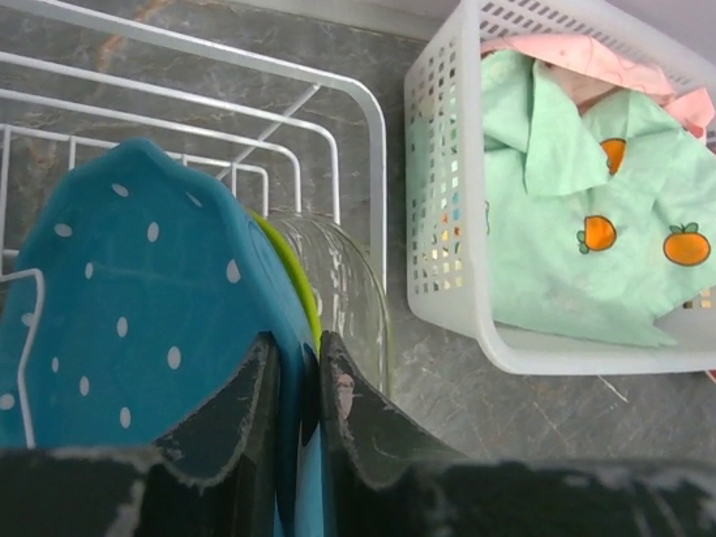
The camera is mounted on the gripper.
Prompt: Tell me the distance between the camera and the spot at (398, 137). (in m)
Response: Approximately 0.43 meters.

Prompt: Tell which is farther away: the blue dotted plate at pixel (124, 312) or the spot at (393, 236).
Response: It's the spot at (393, 236).

Prompt: Range to the spot at (153, 383)? (in m)
Response: It's about 0.17 meters away.

Prompt: Straight-line distance, the spot at (398, 137) to the blue dotted plate at pixel (124, 312)? (in m)
Response: Estimated: 0.30 meters.

Prompt: Guess how far the spot at (369, 374) is from the lens. (in m)
Response: 0.39 meters, roughly.

Prompt: What depth would a depth sensor at the camera report for the spot at (224, 3)? (in m)
Response: About 0.37 meters.

